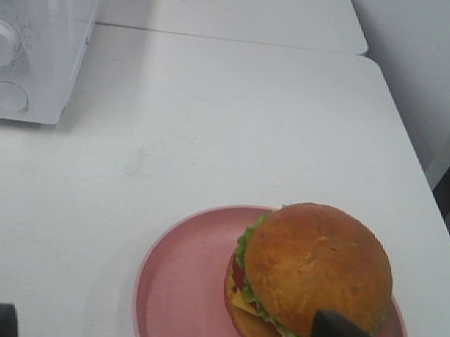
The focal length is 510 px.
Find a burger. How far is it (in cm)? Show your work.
Position in the image: (307, 257)
Edge pixels: (228, 311), (381, 247)
Apparent size = √((381 − 228)² + (311 − 247)²) = 166 px
Actual size ≈ 11.4 cm
Depth = focal length × actual size ÷ apparent size = 510 × 11.4 ÷ 166 = 35.0 cm
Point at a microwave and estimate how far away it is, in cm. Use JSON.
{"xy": [5, 47], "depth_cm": 43.9}
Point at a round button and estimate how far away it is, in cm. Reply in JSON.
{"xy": [8, 95], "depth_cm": 49.4}
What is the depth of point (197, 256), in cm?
42.3
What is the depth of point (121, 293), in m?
0.404
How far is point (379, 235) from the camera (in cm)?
47.2
